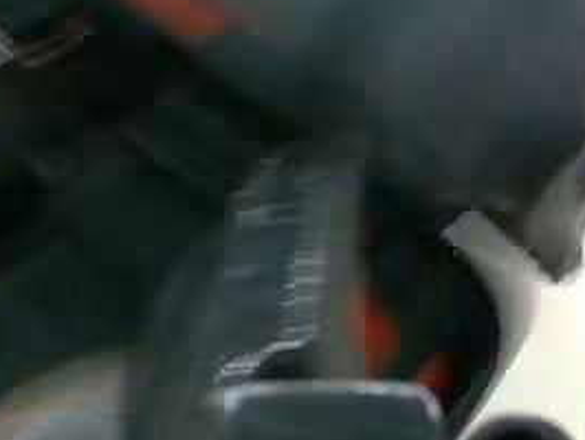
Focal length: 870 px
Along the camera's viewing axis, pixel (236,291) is 73 millimeters out.
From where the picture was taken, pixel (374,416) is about 61 millimeters away.
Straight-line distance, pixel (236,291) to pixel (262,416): 14 millimeters.
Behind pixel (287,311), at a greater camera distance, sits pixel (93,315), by 82 millimeters.
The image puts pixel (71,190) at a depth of 168 millimeters.
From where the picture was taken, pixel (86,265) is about 160 millimeters away.
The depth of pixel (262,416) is 62 millimeters.
